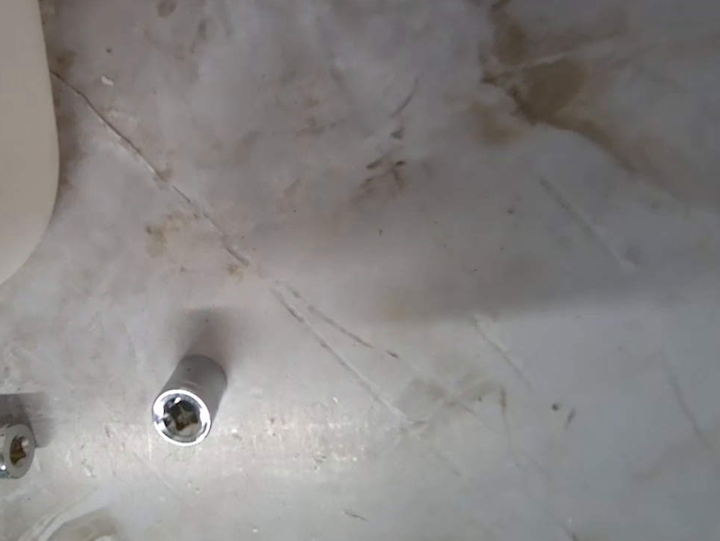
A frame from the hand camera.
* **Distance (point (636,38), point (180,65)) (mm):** 99
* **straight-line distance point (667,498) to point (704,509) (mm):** 10
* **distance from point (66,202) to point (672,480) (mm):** 179
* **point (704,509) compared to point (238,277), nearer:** point (238,277)
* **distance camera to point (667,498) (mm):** 157
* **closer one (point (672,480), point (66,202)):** point (66,202)
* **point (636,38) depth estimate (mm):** 128
